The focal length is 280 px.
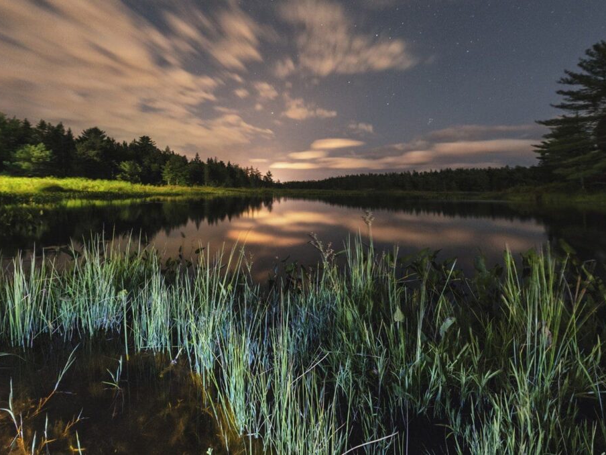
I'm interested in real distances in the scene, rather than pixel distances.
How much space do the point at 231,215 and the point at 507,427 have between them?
908 inches

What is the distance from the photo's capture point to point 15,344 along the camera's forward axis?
3214mm

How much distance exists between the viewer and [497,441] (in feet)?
5.60

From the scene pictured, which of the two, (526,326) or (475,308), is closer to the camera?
(526,326)

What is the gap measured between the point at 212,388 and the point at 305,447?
3.76 feet

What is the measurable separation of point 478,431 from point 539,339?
107cm

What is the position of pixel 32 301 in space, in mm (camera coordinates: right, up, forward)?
(-3631, -994, 3589)

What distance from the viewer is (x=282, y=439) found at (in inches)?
70.0

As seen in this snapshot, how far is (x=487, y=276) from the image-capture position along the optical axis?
157 inches

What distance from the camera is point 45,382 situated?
2535 millimetres

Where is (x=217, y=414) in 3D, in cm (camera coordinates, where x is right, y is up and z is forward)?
(-72, -158, 231)

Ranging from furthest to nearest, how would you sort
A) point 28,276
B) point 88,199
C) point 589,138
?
point 589,138 > point 88,199 > point 28,276

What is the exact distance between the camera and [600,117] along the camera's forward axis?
3293 cm

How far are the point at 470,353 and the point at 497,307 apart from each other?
9.24 ft

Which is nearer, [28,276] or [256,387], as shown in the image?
[256,387]

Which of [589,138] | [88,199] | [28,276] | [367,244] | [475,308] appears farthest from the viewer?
[589,138]

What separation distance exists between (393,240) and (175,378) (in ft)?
38.5

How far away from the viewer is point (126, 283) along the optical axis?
521 cm

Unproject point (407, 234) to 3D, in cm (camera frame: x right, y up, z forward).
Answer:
(575, -39, 1533)

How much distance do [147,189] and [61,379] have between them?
48390 millimetres

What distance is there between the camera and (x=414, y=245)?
12.5 meters

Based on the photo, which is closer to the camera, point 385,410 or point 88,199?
point 385,410

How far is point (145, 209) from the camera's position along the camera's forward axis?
24949 millimetres
